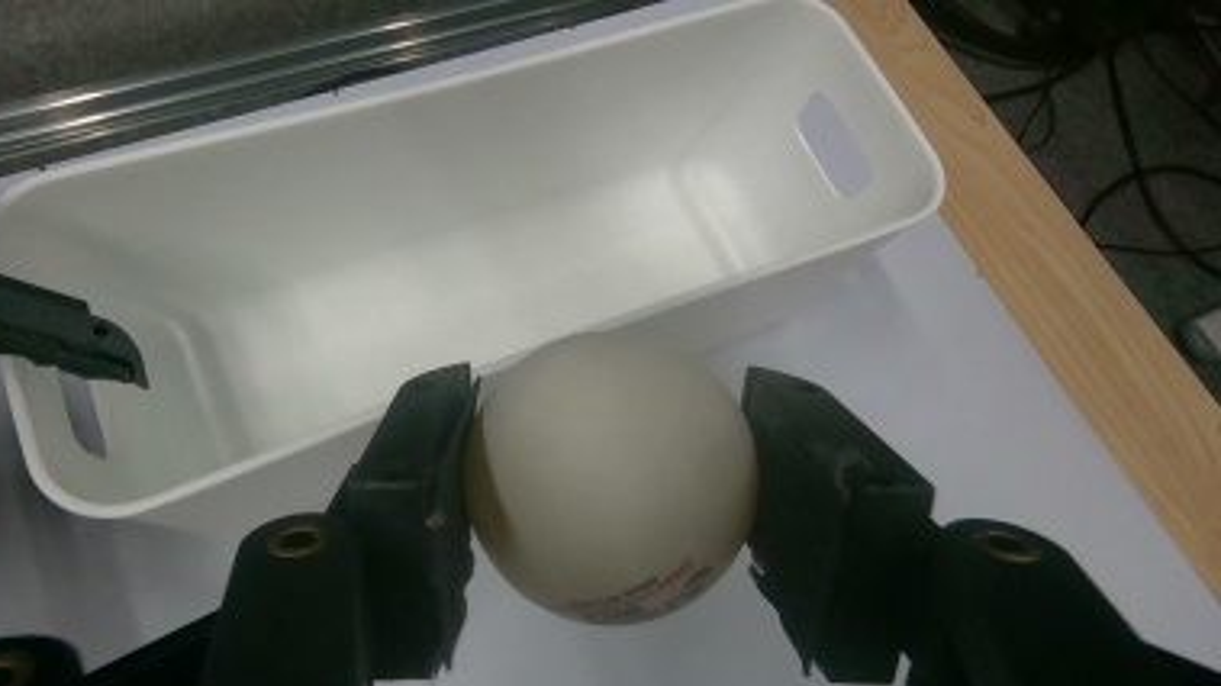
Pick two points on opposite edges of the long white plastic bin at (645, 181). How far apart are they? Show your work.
Physical span ≈ 27.4 cm
Opposite edges: (6, 386), (932, 157)
Apparent span = √((932 − 6)² + (386 − 157)²) = 954 px
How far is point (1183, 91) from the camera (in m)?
1.316
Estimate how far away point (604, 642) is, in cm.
25.7
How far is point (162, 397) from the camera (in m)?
0.238
